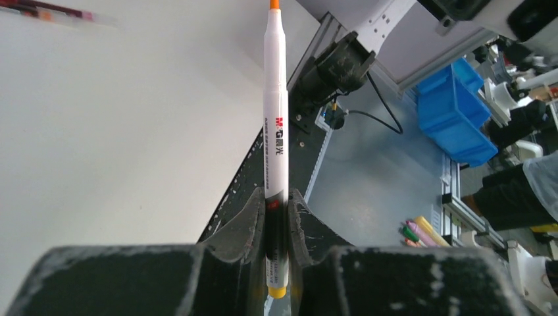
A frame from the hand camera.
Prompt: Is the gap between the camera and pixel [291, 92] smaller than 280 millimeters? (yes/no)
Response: No.

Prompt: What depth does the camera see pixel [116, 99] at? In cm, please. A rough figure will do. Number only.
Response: 38

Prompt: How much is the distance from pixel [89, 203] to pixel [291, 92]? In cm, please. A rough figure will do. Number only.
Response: 39

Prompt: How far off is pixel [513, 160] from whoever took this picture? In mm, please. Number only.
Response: 3365

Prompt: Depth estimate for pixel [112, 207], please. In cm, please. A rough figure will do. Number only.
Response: 33

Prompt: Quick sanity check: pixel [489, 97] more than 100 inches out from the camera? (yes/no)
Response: No.

